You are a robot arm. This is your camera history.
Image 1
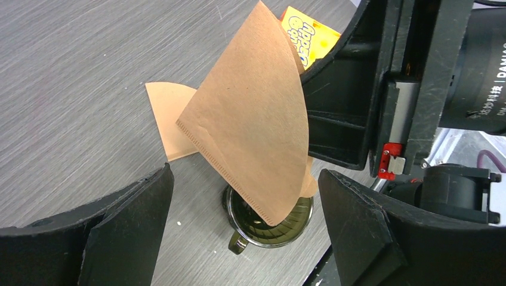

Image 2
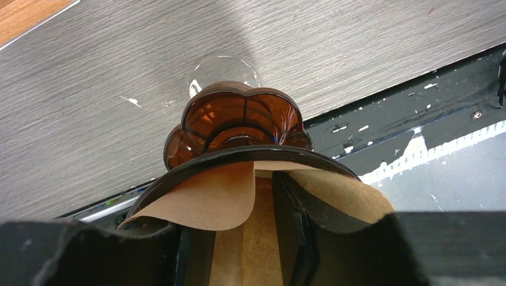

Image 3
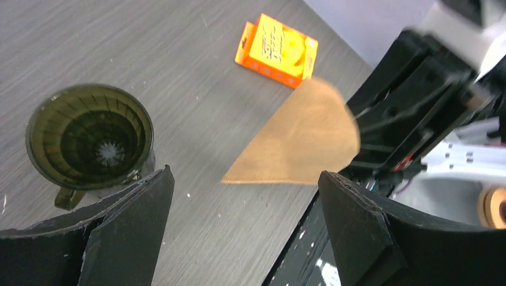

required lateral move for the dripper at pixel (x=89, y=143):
left
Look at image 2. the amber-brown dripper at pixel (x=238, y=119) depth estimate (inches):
5.8
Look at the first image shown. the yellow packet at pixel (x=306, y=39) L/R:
right
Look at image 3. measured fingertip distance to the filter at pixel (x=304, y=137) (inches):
2.4
